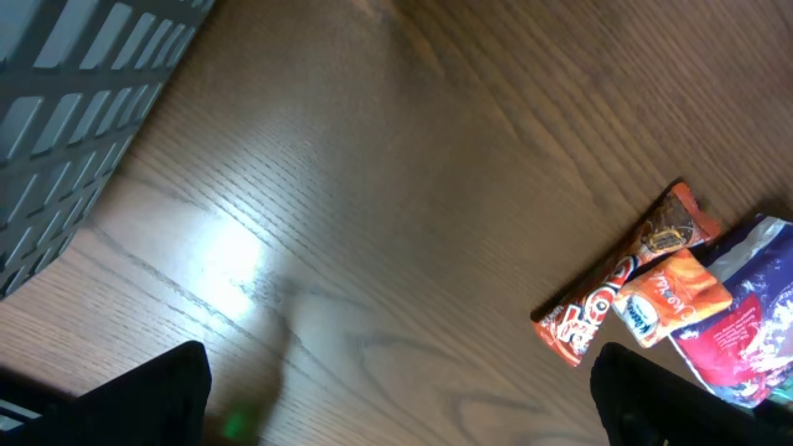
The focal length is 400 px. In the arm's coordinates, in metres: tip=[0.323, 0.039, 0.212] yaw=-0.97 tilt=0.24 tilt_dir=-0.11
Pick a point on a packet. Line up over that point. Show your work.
Packet: at (675, 228)
Going straight down, the gripper lands at: (352, 188)
Offset right in the image: about 0.258 m
Offset up in the image: about -0.030 m
Image right, in the arm's axes = (cos(yaw), sin(yaw)) = (cos(-0.97), sin(-0.97)) = (0.565, -0.825)
Image up, in the arm's axes = (-sin(yaw), cos(yaw)) = (0.825, 0.565)
Move = offset right * image right + offset up * image up = 0.258 * (0.565, -0.825) + (-0.030) * (0.825, 0.565) = (0.121, -0.230) m
New position = tip + move = (0.323, 0.039) + (0.121, -0.230) = (0.444, -0.191) m
Length of the move = sqrt(0.121^2 + (-0.230)^2) = 0.260 m
Lined up before the move (within 0.02 m)? 0.260 >= 0.02, so no
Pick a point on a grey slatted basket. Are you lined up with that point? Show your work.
Grey slatted basket: at (92, 51)
Going straight down, the gripper lands at: (352, 188)
Offset right in the image: about -0.094 m
Offset up in the image: about 0.077 m
Image right, in the arm's axes = (cos(yaw), sin(yaw)) = (cos(-0.97), sin(-0.97)) = (0.565, -0.825)
Image up, in the arm's axes = (-sin(yaw), cos(yaw)) = (0.825, 0.565)
Move = offset right * image right + offset up * image up = -0.094 * (0.565, -0.825) + 0.077 * (0.825, 0.565) = (0.010, 0.121) m
New position = tip + move = (0.323, 0.039) + (0.010, 0.121) = (0.333, 0.160) m
Length of the move = sqrt(0.010^2 + 0.121^2) = 0.121 m
Lined up (within 0.02 m)? 0.121 >= 0.02, so no
